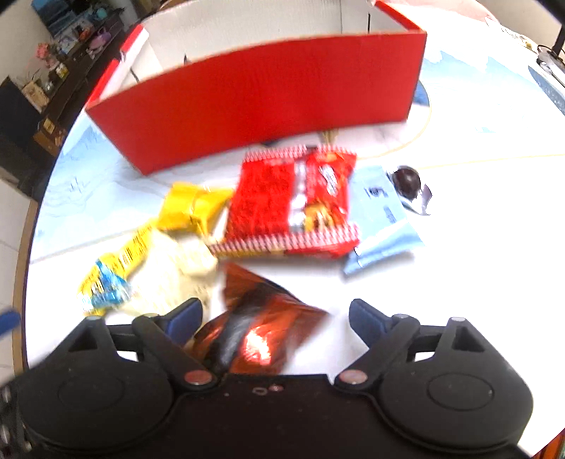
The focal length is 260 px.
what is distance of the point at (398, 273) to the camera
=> about 18.0 cm
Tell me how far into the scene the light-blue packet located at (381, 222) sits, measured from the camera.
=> about 17.0 cm
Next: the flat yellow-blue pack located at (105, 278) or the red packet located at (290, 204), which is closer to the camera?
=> the red packet
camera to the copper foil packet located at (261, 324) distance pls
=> about 12.4 cm
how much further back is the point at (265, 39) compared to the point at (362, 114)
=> about 8.3 cm
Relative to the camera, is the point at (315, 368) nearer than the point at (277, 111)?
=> yes
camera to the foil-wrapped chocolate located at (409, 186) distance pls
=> about 19.2 cm
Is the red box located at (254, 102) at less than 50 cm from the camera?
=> yes
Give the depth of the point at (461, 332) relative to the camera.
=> about 7.4 cm
